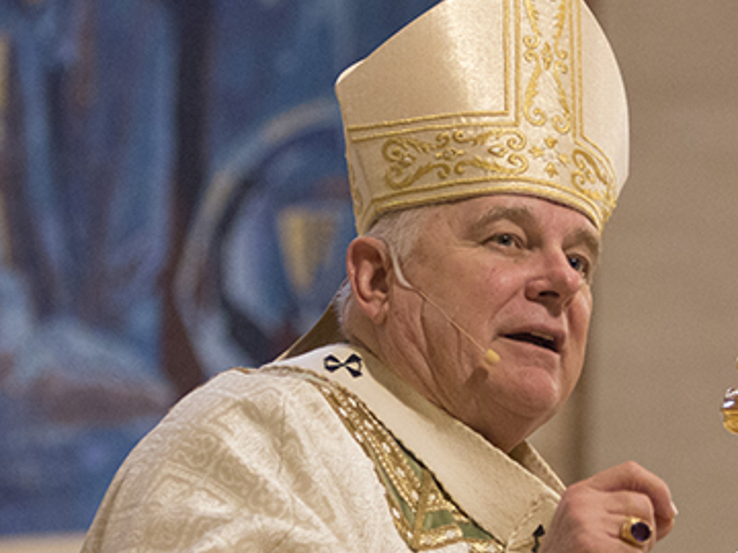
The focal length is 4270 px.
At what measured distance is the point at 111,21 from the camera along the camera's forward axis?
16.0 meters

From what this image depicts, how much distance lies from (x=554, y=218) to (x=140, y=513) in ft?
3.78

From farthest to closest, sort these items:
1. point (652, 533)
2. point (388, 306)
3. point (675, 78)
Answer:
1. point (675, 78)
2. point (388, 306)
3. point (652, 533)

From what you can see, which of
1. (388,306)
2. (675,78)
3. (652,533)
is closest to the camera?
(652,533)

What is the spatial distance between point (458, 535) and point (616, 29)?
27.7ft

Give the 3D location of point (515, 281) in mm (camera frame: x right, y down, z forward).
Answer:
(227, 8, 6622)

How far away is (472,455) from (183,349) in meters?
8.84

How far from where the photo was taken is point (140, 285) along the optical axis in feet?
51.5

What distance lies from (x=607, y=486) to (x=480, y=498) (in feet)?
3.03

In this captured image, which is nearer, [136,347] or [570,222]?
[570,222]

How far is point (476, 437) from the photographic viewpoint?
6.64 meters

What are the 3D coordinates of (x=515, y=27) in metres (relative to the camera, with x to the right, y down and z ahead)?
(0.25, -0.42, 7.29)

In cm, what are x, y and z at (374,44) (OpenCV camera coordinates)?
(2, -83, 1519)

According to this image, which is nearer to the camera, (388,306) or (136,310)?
(388,306)

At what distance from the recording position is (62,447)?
15.6 m

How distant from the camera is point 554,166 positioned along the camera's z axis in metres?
6.94

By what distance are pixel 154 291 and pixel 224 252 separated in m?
0.37

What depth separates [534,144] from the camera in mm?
6979

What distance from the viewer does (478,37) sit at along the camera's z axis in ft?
23.6

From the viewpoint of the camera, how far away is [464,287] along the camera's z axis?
661 cm

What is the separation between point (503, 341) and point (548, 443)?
287 inches

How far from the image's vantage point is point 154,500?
19.4 feet

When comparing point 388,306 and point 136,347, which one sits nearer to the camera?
point 388,306
